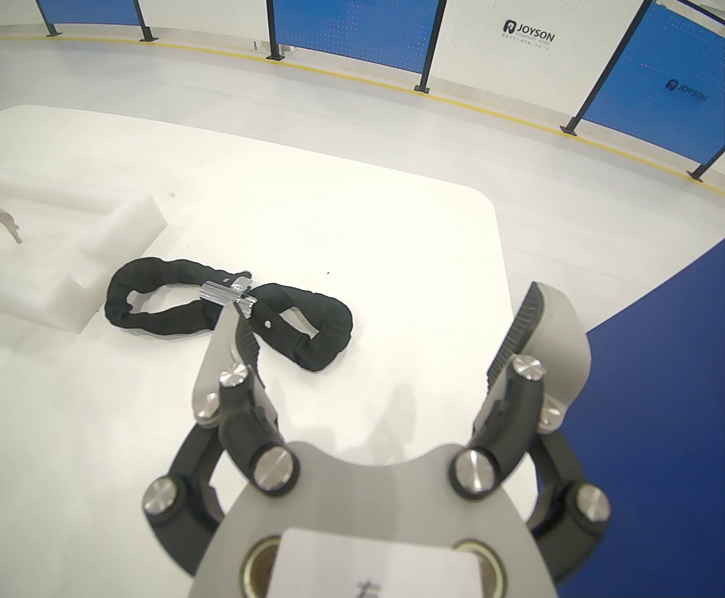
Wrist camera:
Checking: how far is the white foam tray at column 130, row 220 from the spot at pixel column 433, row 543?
~394 mm
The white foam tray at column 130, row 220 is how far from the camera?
~290 mm
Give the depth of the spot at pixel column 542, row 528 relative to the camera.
~62 mm
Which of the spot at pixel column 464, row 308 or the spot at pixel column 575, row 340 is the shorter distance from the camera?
The spot at pixel column 575, row 340
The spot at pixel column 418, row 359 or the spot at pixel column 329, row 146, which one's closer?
The spot at pixel column 418, row 359
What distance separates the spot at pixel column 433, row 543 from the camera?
~49 mm
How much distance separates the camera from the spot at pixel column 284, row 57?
~2556 mm
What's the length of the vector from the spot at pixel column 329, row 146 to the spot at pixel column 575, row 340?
~1892 mm
